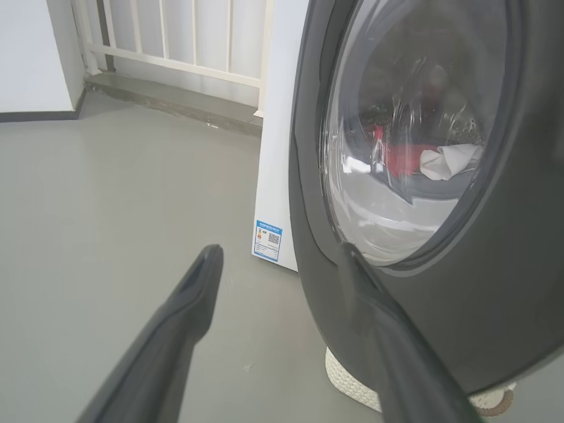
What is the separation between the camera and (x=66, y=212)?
865mm

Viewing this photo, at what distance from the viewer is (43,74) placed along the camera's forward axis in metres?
1.309

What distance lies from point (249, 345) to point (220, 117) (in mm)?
1229

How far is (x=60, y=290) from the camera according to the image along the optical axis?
2.086 feet

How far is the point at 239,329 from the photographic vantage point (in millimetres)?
615

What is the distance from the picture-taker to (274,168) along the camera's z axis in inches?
24.22

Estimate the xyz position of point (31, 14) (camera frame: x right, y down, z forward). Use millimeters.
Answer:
(-1057, -838, 1179)

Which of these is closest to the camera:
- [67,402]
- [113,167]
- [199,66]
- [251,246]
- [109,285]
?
[67,402]

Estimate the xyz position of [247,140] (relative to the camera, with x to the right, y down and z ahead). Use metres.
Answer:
(-0.181, -0.365, 1.513)

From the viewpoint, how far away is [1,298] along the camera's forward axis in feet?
1.954

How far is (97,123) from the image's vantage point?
1467 mm

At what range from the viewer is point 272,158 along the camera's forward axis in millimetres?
607

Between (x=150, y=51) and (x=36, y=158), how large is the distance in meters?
0.830

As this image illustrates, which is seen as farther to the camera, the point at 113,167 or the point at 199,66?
the point at 199,66

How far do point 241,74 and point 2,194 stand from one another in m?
1.137

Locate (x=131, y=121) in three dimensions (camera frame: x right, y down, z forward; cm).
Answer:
(-80.3, -47.8, 153.8)

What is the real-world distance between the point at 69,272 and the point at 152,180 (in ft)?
1.554

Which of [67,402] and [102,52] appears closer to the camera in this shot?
[67,402]

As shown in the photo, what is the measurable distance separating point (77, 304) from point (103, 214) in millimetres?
342

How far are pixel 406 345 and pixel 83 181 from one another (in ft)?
3.990

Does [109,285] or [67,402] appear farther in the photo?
[109,285]

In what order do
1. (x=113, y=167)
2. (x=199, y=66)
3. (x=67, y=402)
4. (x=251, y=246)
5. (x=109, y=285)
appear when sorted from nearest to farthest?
(x=67, y=402) < (x=109, y=285) < (x=251, y=246) < (x=113, y=167) < (x=199, y=66)

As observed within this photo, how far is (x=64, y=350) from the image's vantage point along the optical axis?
526mm
